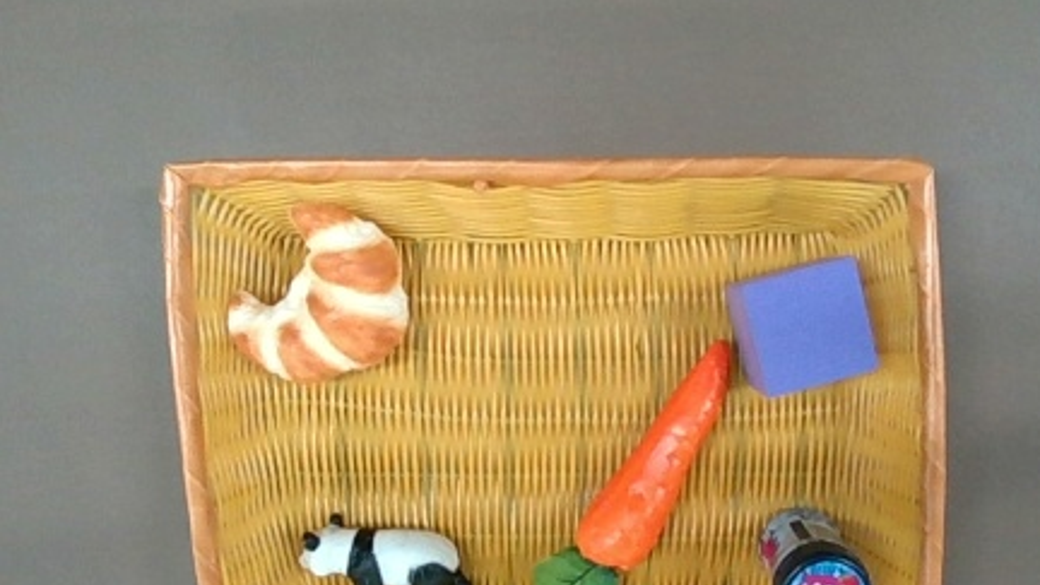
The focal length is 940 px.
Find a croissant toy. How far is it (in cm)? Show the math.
Location: (343, 314)
Endpoints: (279, 375), (377, 229)
Size in the image = √((377 - 279)² + (375 - 229)²) = 176 px
Real size ≈ 9.5 cm
Distance from the camera = focal length × real size / size in the image = 940 × 9.5 / 176 = 50.7 cm
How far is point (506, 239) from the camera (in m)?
0.532
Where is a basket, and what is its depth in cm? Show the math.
Location: (562, 278)
Endpoints: (181, 426), (942, 426)
Size in the image = 942 - 181 = 761 px
Real size ≈ 39.5 cm
Distance from the camera = focal length × real size / size in the image = 940 × 39.5 / 761 = 48.8 cm
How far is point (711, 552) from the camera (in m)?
0.553
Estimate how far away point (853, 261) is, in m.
0.478
